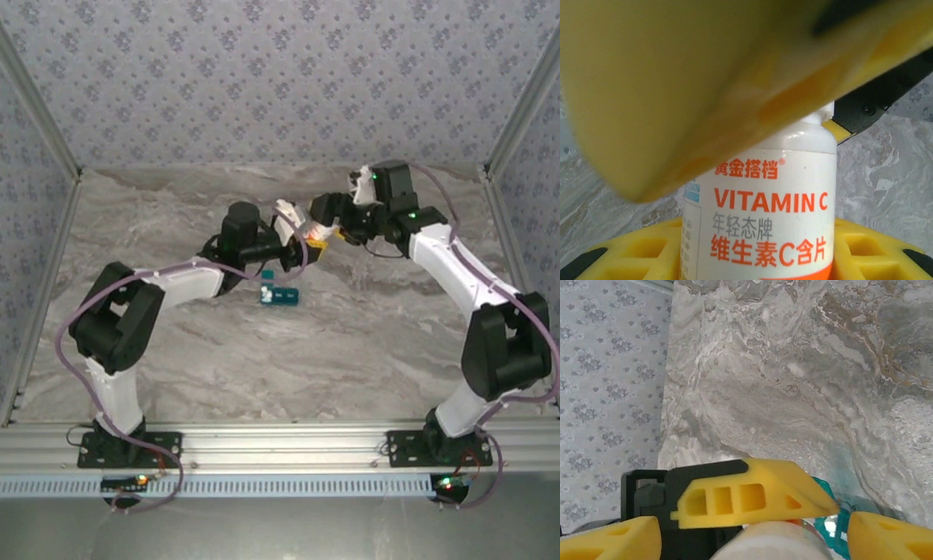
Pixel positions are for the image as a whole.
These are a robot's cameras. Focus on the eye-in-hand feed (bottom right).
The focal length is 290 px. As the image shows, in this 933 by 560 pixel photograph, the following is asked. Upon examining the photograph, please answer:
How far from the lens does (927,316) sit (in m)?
0.248

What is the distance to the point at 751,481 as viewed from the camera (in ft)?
0.373

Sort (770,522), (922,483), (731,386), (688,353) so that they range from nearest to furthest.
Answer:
(770,522)
(922,483)
(731,386)
(688,353)

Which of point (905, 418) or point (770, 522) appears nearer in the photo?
point (770, 522)

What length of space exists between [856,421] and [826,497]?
20.1 cm

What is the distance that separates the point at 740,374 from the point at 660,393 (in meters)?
0.376

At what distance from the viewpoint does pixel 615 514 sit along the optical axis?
2.351 feet

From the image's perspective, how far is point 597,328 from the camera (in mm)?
672

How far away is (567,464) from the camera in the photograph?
2.132ft

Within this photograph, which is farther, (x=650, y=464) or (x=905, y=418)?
(x=650, y=464)

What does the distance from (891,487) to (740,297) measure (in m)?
0.372

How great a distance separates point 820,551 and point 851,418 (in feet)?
0.811

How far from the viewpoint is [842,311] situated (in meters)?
0.319

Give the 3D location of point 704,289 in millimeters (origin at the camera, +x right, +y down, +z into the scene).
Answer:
(-83, -263, 579)

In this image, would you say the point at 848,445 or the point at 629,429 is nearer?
the point at 848,445

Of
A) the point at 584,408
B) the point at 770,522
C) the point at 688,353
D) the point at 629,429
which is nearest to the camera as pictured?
the point at 770,522

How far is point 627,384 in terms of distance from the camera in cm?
71.9

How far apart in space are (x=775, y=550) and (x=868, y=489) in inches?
9.76

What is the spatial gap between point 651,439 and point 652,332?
276 mm

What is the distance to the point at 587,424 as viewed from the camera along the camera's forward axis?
0.670 metres

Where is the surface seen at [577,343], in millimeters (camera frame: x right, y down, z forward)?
(-381, -173, 649)

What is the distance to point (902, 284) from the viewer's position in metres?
0.268

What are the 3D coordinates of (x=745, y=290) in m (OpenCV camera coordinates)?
(-0.001, -0.210, 0.467)
